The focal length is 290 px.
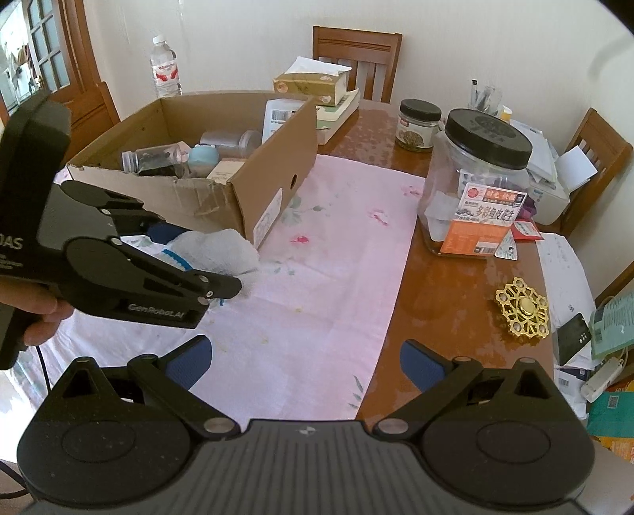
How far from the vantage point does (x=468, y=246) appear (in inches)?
11.28

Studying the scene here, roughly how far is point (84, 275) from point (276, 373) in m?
0.17

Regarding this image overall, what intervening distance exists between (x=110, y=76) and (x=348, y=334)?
2.35 m

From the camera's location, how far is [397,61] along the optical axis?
95.0 cm

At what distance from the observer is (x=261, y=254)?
309 millimetres

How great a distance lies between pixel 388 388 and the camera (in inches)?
8.70

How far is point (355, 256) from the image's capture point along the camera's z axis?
30.5cm

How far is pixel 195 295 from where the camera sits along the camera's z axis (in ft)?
0.53

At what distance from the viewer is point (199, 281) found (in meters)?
0.18

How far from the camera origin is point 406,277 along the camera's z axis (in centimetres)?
28.9

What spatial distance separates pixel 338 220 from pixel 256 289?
5.07 inches

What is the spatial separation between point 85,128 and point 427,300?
92.3cm

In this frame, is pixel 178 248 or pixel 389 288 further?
pixel 389 288

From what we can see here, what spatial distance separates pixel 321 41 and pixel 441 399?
4.540 ft

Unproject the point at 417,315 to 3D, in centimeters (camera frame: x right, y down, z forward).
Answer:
(10.4, 4.0, 26.2)

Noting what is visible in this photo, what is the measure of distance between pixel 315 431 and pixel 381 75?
1.34 meters

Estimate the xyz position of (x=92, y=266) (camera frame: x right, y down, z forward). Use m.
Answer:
(-0.102, -0.002, 0.114)

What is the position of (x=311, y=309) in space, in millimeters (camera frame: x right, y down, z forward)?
(4, 34, 267)

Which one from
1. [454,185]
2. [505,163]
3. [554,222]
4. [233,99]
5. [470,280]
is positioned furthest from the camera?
[554,222]

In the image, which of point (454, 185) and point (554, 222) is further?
point (554, 222)

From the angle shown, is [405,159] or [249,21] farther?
[249,21]

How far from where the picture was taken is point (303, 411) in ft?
0.69

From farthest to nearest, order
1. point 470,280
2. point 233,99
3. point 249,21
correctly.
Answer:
1. point 249,21
2. point 233,99
3. point 470,280
